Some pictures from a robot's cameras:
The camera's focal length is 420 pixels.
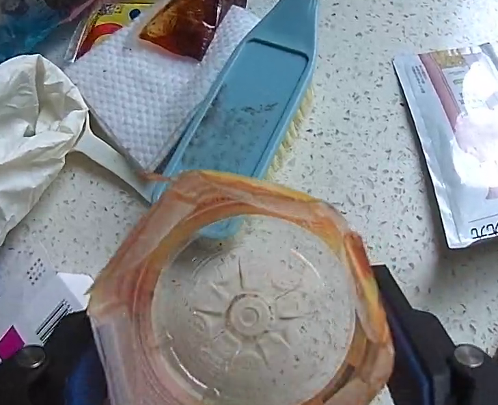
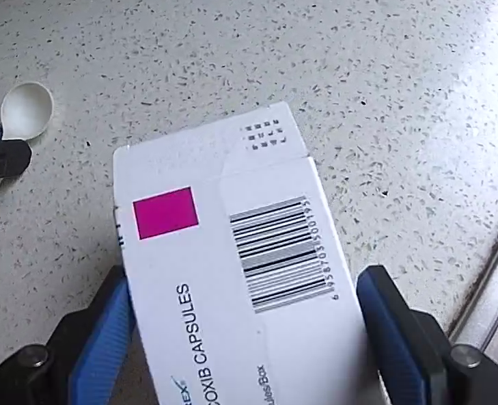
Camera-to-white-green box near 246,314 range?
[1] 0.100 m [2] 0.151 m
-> 1
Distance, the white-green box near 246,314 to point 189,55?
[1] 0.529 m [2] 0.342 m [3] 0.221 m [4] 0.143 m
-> 4
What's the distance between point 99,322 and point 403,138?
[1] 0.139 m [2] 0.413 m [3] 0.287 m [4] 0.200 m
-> 1
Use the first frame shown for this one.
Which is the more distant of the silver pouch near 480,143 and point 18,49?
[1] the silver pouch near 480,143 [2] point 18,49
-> 2
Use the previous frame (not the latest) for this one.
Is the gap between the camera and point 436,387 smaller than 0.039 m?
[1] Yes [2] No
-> 2
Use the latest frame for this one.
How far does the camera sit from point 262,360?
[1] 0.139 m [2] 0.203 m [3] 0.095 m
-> 3
